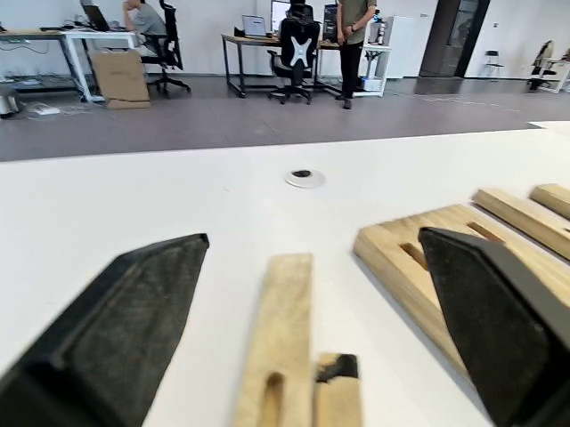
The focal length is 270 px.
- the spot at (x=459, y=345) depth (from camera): 7.6 cm
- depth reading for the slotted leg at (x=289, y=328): 17.5 cm
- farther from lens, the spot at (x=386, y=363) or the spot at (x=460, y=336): the spot at (x=386, y=363)
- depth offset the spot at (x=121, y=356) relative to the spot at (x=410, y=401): -11.3 cm
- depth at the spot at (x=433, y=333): 19.2 cm
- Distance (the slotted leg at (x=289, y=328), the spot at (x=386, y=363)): 7.3 cm
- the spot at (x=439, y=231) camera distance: 8.7 cm
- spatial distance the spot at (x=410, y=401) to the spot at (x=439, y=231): 13.8 cm
